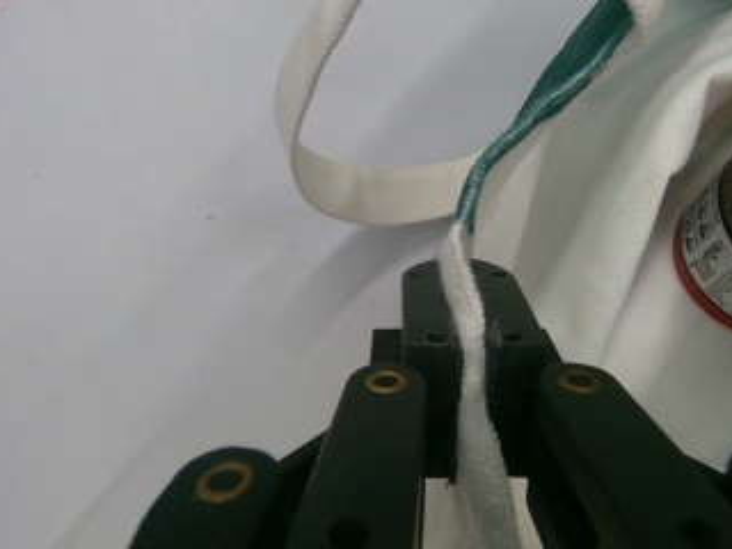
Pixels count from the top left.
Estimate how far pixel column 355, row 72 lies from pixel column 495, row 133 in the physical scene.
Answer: Approx. 7.5 cm.
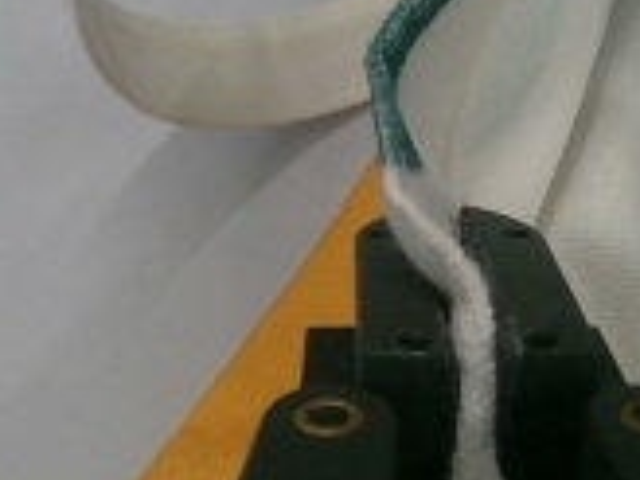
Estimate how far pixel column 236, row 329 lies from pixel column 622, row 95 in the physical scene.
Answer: Approx. 8.4 cm.
